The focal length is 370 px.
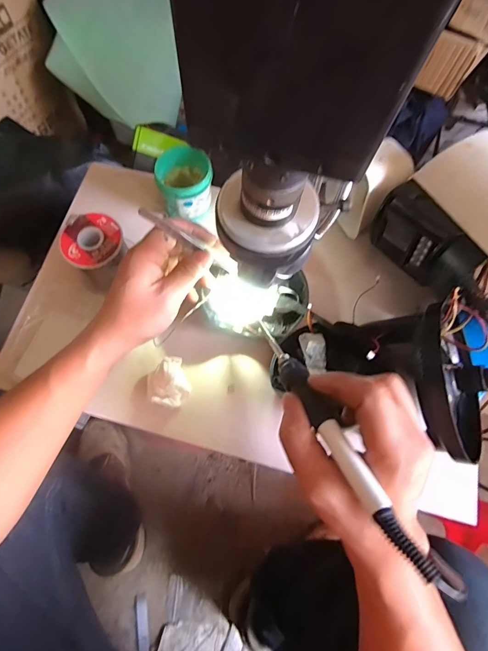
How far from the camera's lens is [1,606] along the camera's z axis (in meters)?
0.363

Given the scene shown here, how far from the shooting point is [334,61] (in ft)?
0.291

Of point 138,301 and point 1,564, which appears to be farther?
point 1,564

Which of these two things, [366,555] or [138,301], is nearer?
[366,555]

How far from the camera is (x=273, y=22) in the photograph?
8.2cm

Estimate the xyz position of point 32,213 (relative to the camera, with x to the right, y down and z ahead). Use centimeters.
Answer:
(-39.4, -20.7, 64.2)

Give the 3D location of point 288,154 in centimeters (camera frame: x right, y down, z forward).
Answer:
(1.5, -6.0, 12.4)

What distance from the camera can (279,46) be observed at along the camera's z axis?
0.087 meters

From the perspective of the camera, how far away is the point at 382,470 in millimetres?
226

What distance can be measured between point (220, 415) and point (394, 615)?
19.7cm

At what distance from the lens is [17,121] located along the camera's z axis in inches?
29.33

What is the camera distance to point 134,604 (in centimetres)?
71.7

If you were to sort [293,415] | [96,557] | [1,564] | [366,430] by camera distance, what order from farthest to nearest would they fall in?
[96,557] > [1,564] > [293,415] > [366,430]

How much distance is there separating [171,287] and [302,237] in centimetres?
15.2

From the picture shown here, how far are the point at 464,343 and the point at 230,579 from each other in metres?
0.640

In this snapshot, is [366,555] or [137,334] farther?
[137,334]

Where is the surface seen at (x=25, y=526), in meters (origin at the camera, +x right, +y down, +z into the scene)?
(-0.224, 0.204, 0.379)

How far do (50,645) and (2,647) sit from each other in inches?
1.73

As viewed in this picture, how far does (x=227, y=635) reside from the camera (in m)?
0.705

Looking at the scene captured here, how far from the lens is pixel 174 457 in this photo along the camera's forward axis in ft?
2.577

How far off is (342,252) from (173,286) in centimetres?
21.7

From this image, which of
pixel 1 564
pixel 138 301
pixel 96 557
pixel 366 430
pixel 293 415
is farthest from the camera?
pixel 96 557

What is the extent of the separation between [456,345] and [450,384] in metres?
0.074
